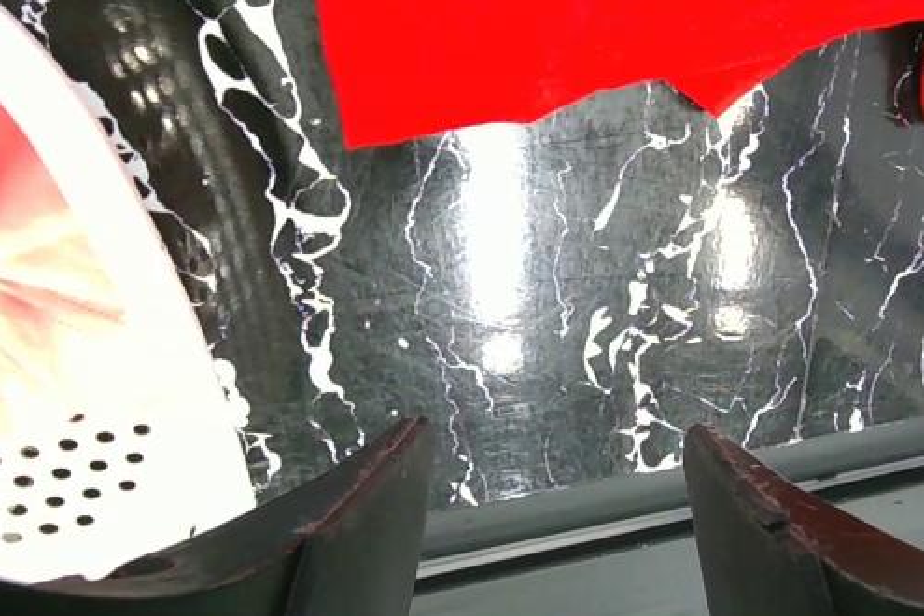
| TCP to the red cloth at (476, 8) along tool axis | 0.14 meters |
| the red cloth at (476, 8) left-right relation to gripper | left |
